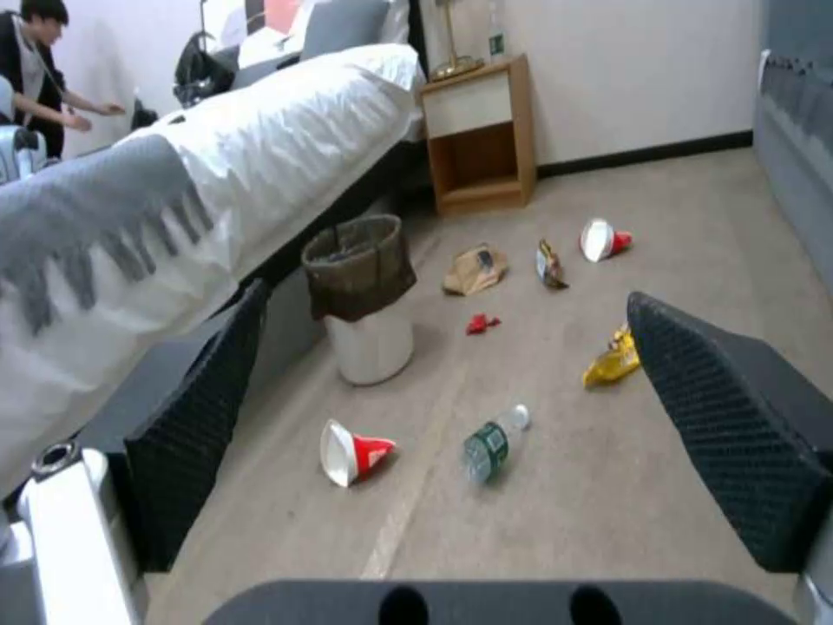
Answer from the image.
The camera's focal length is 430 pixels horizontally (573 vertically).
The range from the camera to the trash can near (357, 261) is 36.2 inches.
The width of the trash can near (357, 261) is 8.8 inches.
